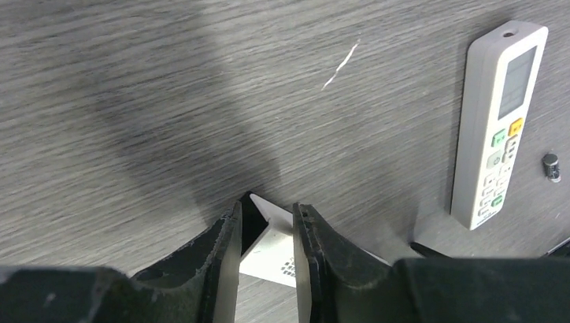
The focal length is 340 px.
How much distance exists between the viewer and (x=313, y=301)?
0.08 meters

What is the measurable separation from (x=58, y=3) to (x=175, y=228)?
94mm

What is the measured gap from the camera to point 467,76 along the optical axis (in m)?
0.19

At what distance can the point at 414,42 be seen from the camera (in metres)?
0.16

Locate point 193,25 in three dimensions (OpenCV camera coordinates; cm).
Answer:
(-3.0, -4.5, 11.1)

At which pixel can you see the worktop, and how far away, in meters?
(103, 93), 0.108 meters

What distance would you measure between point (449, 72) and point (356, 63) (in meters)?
0.07

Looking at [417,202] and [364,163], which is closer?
[364,163]

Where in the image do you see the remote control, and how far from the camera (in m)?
(500,124), 0.199 m

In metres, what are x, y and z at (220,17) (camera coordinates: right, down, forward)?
(-0.022, -0.048, 0.114)

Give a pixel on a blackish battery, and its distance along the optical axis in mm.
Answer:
[550, 166], 305 mm

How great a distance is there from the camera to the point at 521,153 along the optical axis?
0.28m

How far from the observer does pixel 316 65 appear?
14.2 cm

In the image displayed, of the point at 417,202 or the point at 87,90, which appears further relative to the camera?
the point at 417,202

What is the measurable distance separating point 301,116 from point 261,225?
0.169ft

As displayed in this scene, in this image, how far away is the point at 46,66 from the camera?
3.84 inches

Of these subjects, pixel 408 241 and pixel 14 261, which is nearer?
pixel 14 261

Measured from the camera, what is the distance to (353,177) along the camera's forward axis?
0.19 metres

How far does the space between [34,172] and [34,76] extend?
0.108ft

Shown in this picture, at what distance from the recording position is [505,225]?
350mm
